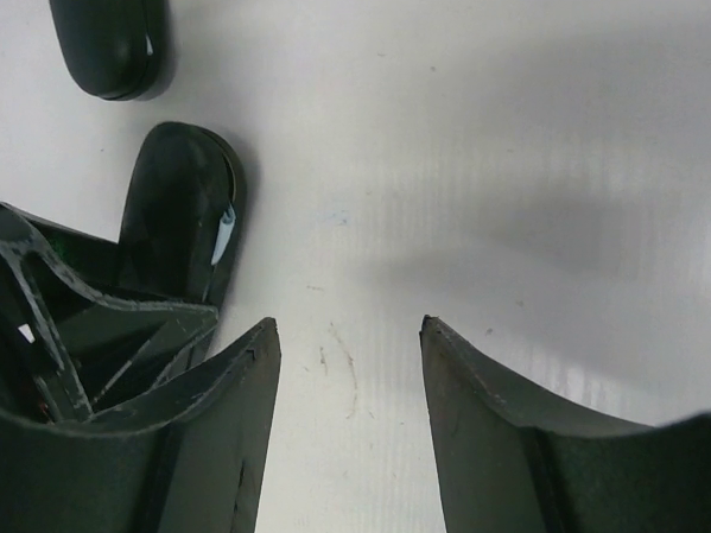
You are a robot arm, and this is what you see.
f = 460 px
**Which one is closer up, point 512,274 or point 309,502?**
point 512,274

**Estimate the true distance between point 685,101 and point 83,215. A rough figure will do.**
0.36 m

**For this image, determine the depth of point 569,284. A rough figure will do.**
0.16 m

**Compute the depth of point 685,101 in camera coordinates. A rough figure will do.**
0.13 m

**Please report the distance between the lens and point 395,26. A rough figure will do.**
0.18 m

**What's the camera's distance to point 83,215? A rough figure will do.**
0.34 m

